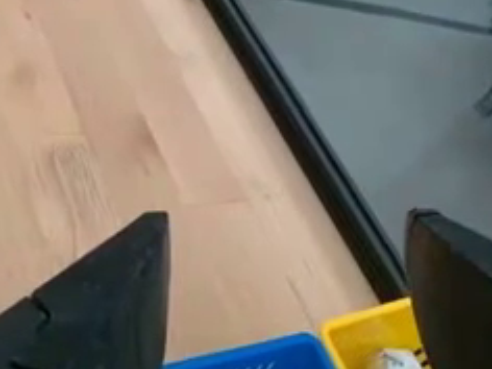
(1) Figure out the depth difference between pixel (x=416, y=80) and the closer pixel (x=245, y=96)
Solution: about 2.152 m
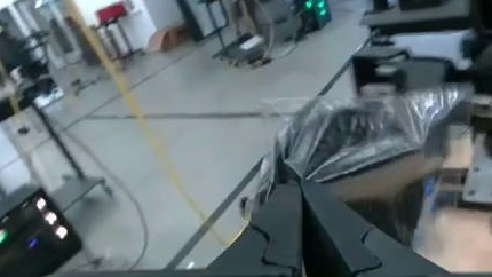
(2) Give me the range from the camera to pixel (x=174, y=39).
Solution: about 6.169 m
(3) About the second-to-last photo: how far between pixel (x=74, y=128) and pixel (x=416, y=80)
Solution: about 2.419 m
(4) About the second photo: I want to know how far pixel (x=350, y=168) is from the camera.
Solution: about 0.109 m
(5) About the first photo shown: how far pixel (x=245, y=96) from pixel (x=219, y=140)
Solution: about 0.062 m
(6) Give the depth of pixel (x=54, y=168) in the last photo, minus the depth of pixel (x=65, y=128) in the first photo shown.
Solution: 2.963 m
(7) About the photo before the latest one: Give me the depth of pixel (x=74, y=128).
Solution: about 0.400 m
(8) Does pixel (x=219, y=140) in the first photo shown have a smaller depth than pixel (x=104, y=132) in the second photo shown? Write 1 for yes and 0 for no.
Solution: 1
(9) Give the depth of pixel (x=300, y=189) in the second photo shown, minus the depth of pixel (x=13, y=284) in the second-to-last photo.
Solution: -0.220 m
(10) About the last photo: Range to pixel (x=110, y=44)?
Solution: about 6.383 m
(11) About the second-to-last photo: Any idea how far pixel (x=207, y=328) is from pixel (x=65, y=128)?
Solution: about 0.143 m
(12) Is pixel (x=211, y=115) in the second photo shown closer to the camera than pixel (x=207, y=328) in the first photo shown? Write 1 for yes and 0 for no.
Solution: 0
